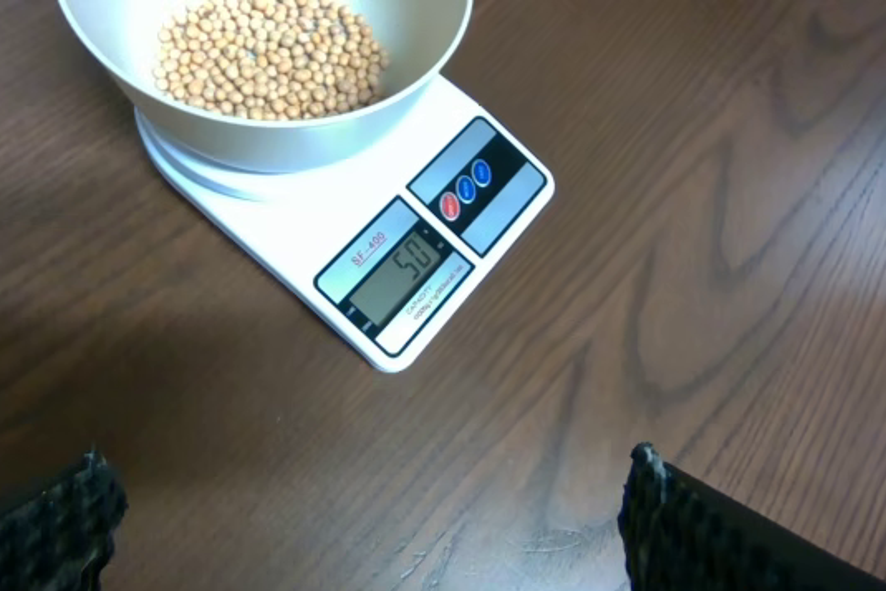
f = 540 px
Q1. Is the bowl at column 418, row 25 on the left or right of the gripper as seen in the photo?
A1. right

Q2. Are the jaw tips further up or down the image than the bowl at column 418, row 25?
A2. down

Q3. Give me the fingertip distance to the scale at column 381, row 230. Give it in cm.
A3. 19.0

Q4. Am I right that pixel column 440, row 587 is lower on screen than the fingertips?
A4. yes

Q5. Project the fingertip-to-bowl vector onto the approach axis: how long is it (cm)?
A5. 21.7

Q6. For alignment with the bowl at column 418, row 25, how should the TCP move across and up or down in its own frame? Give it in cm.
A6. 2.0 to the right / 7.6 up

